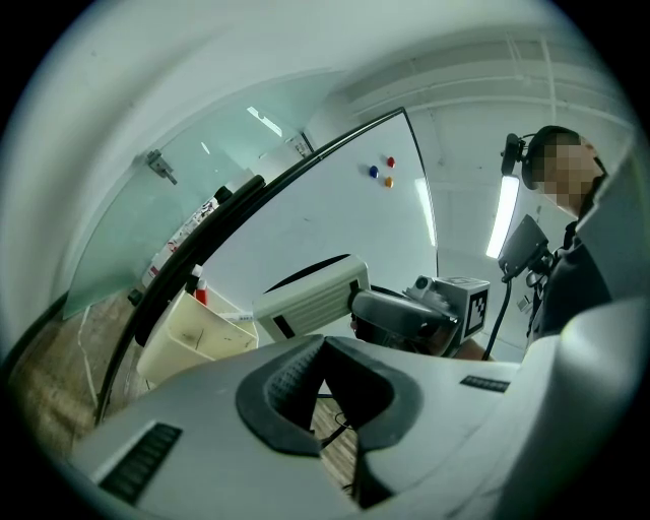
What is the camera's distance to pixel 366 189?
13.05 inches

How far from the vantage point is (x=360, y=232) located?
0.347m

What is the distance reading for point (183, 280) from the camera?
16.3 cm

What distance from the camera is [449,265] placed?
278.3 cm

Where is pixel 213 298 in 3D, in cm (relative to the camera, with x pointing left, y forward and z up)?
(16.7, 19.7, -5.8)

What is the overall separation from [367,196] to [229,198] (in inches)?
11.21

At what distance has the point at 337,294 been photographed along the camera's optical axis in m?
0.133

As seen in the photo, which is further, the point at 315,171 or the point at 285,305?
the point at 315,171

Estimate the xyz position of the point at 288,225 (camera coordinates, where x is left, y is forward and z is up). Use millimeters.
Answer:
(60, 247, 55)

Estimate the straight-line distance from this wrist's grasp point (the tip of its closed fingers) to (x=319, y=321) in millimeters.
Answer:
29

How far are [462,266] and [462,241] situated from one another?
22.72 inches

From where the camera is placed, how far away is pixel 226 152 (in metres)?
0.890

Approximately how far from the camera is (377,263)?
0.413m

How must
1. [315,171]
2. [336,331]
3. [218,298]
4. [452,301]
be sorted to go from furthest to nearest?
1. [336,331]
2. [315,171]
3. [218,298]
4. [452,301]

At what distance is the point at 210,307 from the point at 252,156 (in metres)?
1.539

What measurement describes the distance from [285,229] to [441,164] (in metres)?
2.690

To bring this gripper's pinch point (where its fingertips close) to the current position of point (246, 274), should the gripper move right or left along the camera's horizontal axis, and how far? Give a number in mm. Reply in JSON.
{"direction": "left", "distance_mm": 131}

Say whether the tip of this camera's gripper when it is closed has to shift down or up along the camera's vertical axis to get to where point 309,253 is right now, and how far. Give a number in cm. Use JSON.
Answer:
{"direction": "up", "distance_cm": 6.4}

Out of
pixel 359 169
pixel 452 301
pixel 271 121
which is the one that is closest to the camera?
pixel 452 301

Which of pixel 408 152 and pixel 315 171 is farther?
pixel 408 152

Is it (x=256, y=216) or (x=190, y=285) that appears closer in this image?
(x=190, y=285)

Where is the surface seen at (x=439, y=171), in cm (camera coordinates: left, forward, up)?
(-173.9, 183.9, 135.2)

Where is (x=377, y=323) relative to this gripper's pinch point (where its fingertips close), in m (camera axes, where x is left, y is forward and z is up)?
(-0.039, 0.021, -0.005)

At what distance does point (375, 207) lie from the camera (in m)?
0.363

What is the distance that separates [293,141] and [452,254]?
11.946 feet

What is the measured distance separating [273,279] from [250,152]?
1.454 m

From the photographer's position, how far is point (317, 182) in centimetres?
25.8
